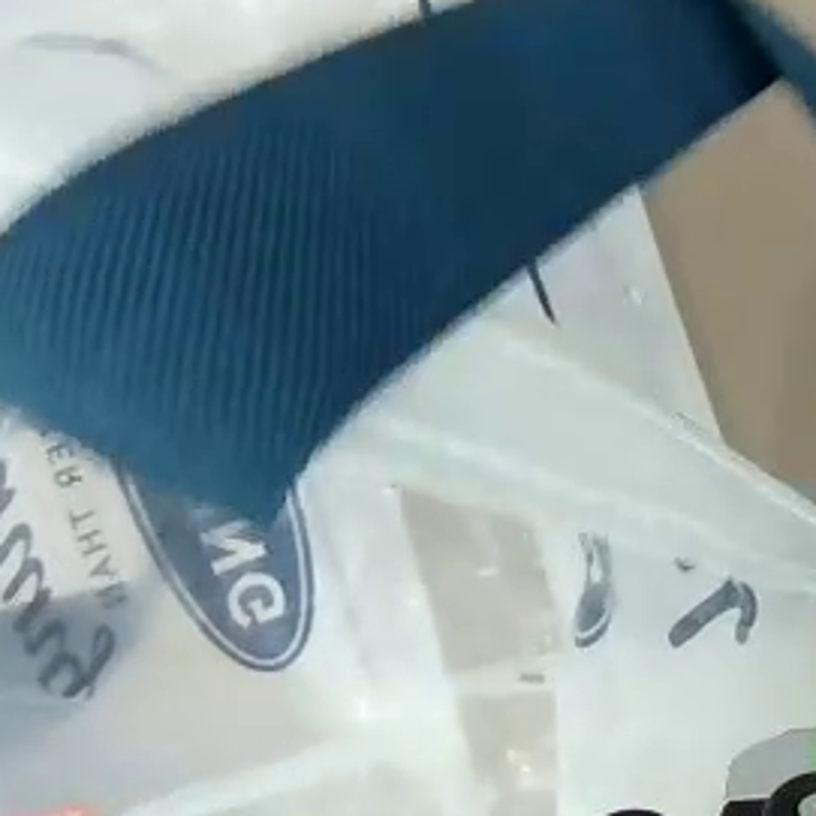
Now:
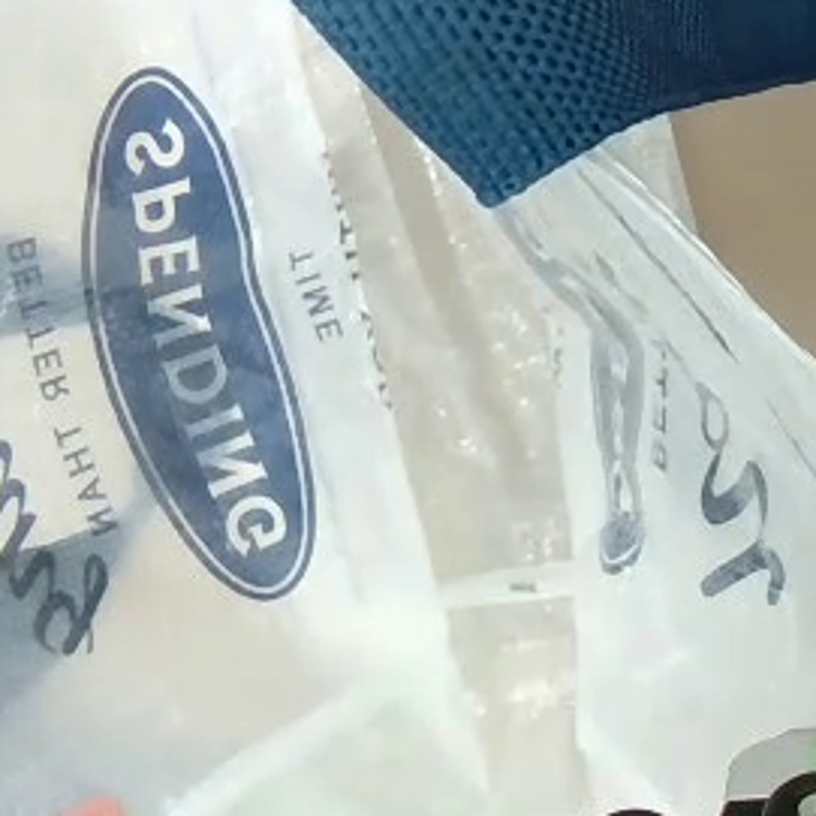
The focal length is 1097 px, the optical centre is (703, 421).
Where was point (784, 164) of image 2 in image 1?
[733, 238]
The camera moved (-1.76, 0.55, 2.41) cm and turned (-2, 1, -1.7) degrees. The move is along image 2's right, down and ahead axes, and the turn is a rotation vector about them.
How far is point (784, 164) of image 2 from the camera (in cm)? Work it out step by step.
Match in image 1: (733, 238)
Lens distortion: small
Without the rotation = (733, 238) rotated by (2, -1, 1.7) degrees = (720, 199)
Shift in x = 720 - 784 = -64 px
Pixels from centre = 720 - 703 = 17 px
Depth = (focal length * move right - pixels from centre * move ahead) / shift = (1097 * (-1.76) - 17 * 2.41) / (-64) = (-1930.72 - 40.97) / (-64) = -1971.69 / (-64) = 30.8 cm
